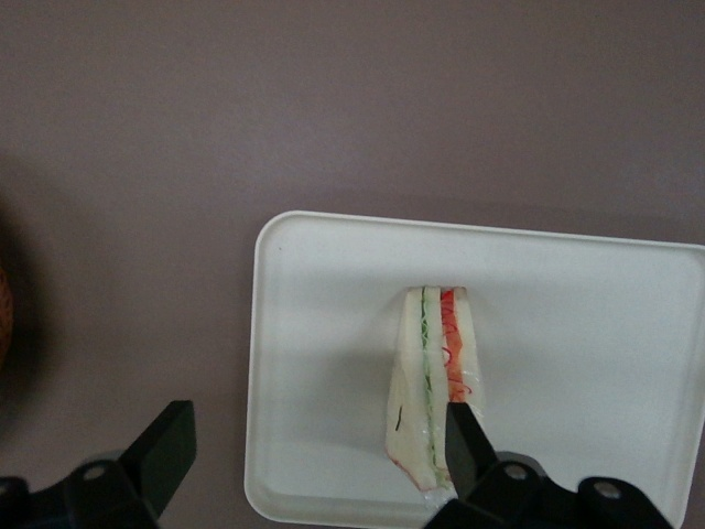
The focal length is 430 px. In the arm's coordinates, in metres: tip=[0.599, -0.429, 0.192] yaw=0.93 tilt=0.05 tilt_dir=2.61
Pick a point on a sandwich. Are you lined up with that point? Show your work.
Sandwich: at (432, 376)
Spot straight below the gripper: (340, 309)
Error right in the picture ~ 0.064 m
Error up in the picture ~ -0.034 m
Picture right, in the arm's axes = (cos(yaw), sin(yaw)) = (cos(0.93), sin(0.93)) = (0.598, 0.802)
Picture up, in the arm's axes = (-sin(yaw), cos(yaw)) = (-0.802, 0.598)
Move = error right * picture right + error up * picture up = 0.064 * (0.598, 0.802) + (-0.034) * (-0.802, 0.598) = (0.066, 0.031) m
Target = tip + move = (0.599, -0.429) + (0.066, 0.031) = (0.665, -0.398) m
Distance to move = sqrt(0.066**2 + 0.031**2) = 0.073 m
Lined up (within 0.02 m)? 0.073 >= 0.02, so no
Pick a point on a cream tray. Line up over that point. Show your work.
Cream tray: at (321, 332)
Spot straight below the gripper: (340, 309)
Error right in the picture ~ -0.016 m
Error up in the picture ~ -0.020 m
Picture right, in the arm's axes = (cos(yaw), sin(yaw)) = (cos(0.93), sin(0.93)) = (0.598, 0.802)
Picture up, in the arm's axes = (-sin(yaw), cos(yaw)) = (-0.802, 0.598)
Move = error right * picture right + error up * picture up = -0.016 * (0.598, 0.802) + (-0.020) * (-0.802, 0.598) = (0.006, -0.025) m
Target = tip + move = (0.599, -0.429) + (0.006, -0.025) = (0.605, -0.454) m
Distance to move = sqrt(0.006**2 + (-0.025)**2) = 0.026 m
Lined up before the move (within 0.02 m)? 0.026 >= 0.02, so no
